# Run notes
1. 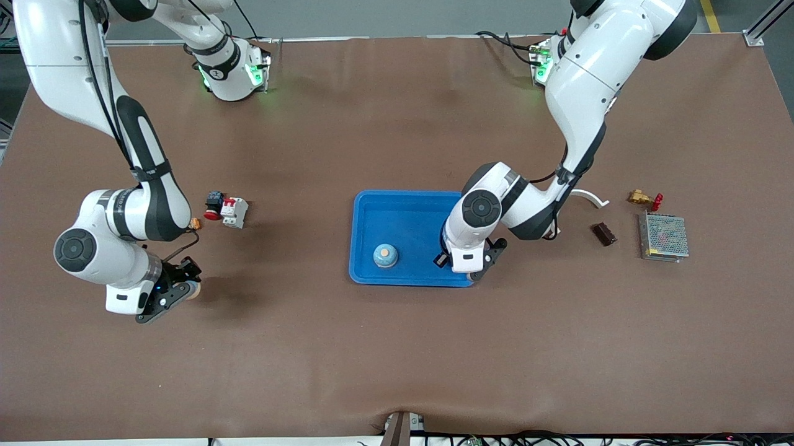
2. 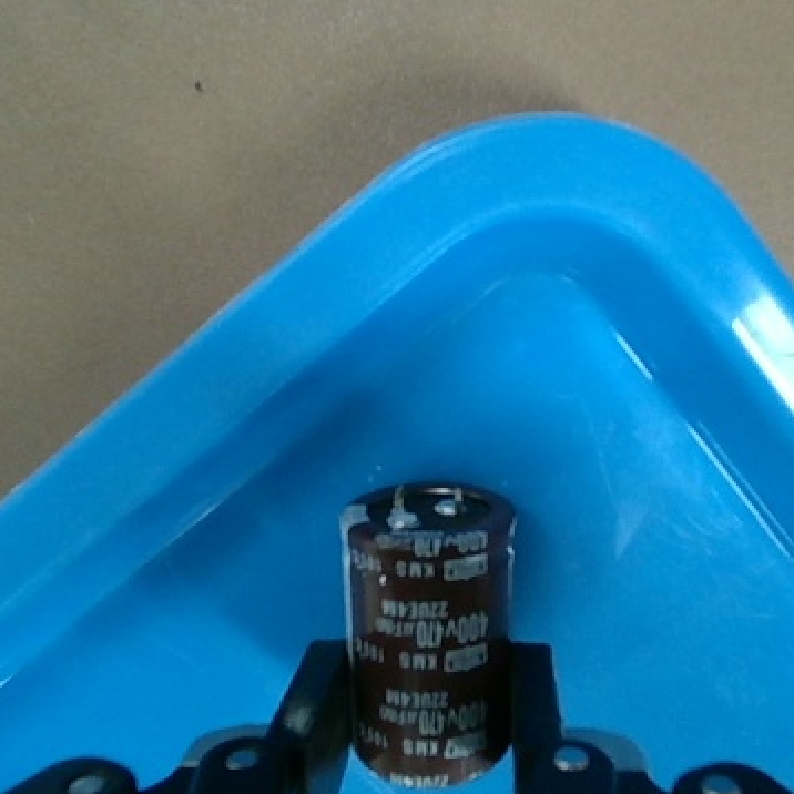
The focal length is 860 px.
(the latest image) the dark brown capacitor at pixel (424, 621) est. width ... 28mm
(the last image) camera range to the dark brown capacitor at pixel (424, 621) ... 142mm
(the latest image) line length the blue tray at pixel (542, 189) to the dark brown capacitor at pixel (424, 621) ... 72mm
